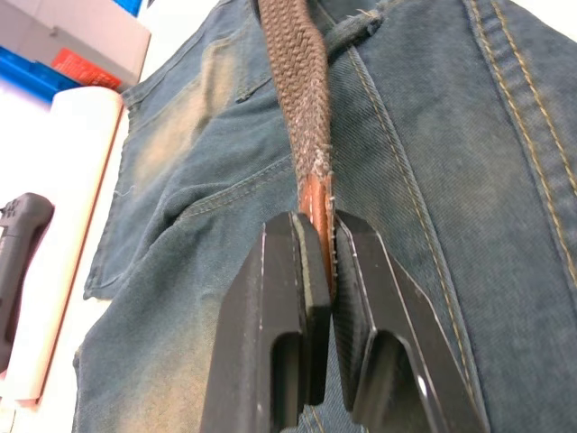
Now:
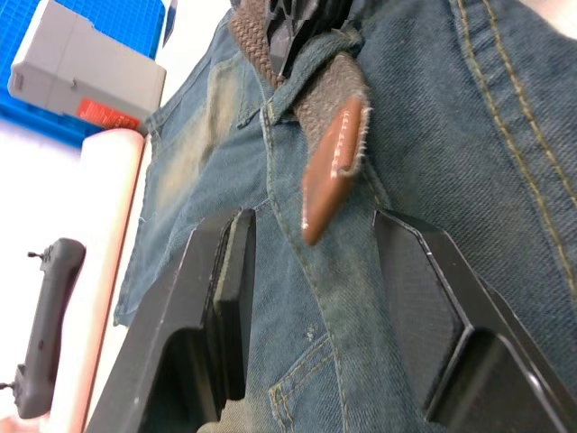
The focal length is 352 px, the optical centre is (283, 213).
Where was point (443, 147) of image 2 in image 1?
[450, 109]
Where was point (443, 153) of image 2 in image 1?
[450, 114]
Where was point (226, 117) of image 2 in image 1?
[223, 92]
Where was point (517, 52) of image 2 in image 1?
[520, 36]
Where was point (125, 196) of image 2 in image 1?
[96, 169]
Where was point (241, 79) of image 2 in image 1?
[239, 58]
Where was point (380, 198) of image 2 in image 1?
[395, 147]
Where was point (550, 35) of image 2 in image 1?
[543, 27]
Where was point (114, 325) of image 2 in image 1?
[85, 297]
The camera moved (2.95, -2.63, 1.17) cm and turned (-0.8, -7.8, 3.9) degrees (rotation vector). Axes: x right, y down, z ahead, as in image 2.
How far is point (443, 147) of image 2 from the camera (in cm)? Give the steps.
In image 1: (450, 109)
Lens distortion: small
Corrected for the turn = (450, 109) rotated by (0.8, 7.8, -3.9) degrees = (506, 81)
Disparity in y = 81 - 147 = -66 px
Pixels from centre = 81 - 213 = -132 px
Depth = (focal length * move down - pixels from centre * move ahead) / disparity = (352 * (-2.63) - (-132) * 1.17) / (-66) = (-925.76 - (-154.44)) / (-66) = -771.32 / (-66) = 11.7 cm
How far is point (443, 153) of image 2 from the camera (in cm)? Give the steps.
In image 1: (450, 114)
Lens distortion: small
Corrected for the turn = (450, 114) rotated by (0.8, 7.8, -3.9) degrees = (506, 87)
Disparity in y = 87 - 153 = -66 px
Pixels from centre = 87 - 213 = -126 px
Depth = (focal length * move down - pixels from centre * move ahead) / disparity = (352 * (-2.63) - (-126) * 1.17) / (-66) = (-925.76 - (-147.42)) / (-66) = -778.34 / (-66) = 11.8 cm
